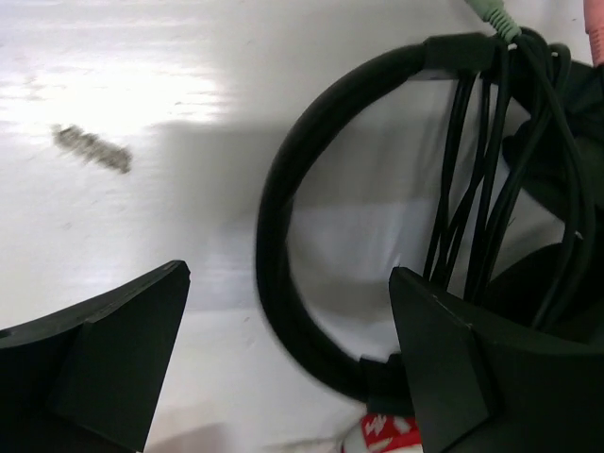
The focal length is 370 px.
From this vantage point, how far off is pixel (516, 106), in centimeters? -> About 17.0 cm.
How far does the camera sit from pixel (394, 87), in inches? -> Estimated at 5.2 in.
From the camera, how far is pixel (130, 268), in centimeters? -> 17.8 cm or so.
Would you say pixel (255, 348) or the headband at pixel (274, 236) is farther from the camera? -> The more distant is pixel (255, 348).
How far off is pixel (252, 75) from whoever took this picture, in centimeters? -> Pixel (252, 75) sits about 15.3 cm away.
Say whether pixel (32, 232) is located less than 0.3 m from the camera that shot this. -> Yes
